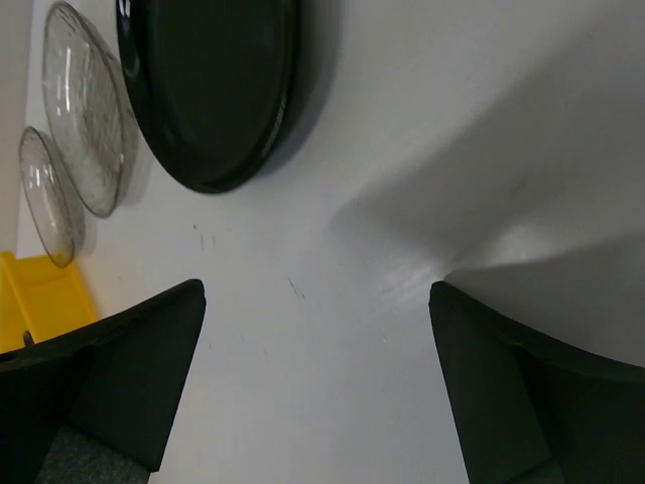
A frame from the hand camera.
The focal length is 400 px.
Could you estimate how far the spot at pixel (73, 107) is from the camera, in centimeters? About 34.7 centimeters.
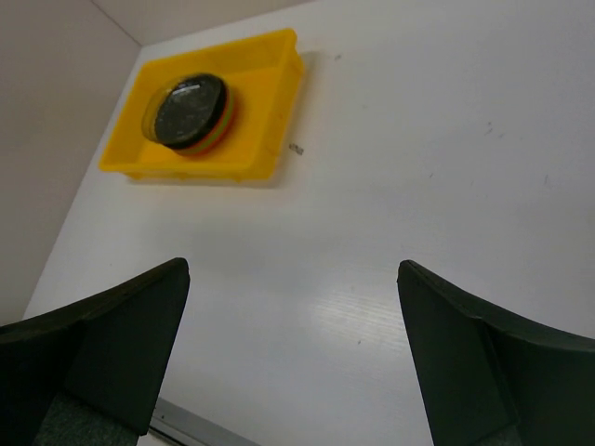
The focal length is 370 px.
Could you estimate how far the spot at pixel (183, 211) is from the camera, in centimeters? About 60.9 centimeters.
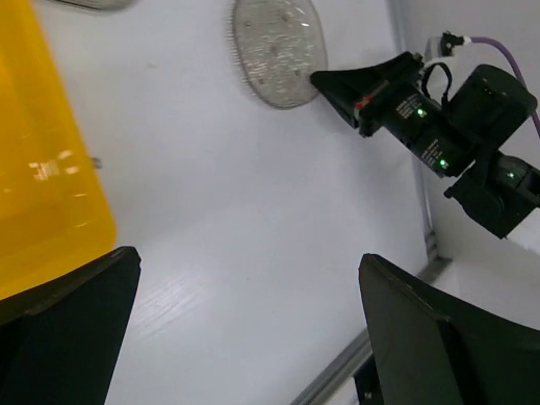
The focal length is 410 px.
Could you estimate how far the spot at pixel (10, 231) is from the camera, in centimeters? About 31.3 centimeters.
